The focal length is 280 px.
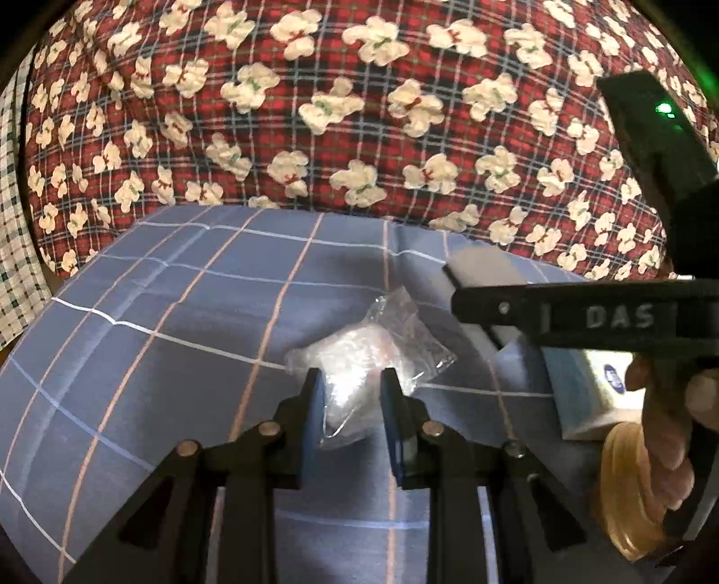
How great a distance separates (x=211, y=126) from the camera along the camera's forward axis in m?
0.273

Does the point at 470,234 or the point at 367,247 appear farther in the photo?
the point at 470,234

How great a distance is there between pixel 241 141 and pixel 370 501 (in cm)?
39.6

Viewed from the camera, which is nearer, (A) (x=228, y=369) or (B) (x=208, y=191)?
(A) (x=228, y=369)

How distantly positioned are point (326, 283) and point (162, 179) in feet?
1.191

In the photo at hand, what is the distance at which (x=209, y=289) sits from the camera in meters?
0.218

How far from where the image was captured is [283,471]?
0.201ft

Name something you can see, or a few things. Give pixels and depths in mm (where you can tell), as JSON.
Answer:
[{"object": "blue checked cloth", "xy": [179, 337], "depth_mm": 172}, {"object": "gold round lid", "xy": [628, 490]}]

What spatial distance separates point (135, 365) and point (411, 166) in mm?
359

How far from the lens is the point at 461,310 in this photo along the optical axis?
0.129 metres

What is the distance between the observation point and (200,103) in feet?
0.802

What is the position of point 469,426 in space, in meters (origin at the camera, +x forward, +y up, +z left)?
(0.154, -0.077, -0.076)

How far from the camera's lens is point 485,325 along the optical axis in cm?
12.1

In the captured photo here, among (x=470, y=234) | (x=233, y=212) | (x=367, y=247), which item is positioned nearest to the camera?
(x=367, y=247)

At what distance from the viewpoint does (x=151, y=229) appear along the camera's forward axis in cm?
28.9

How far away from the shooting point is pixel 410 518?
0.350ft

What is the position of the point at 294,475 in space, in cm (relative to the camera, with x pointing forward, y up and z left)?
(6.1, -4.4, 1.5)

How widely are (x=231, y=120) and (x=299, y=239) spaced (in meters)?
0.191
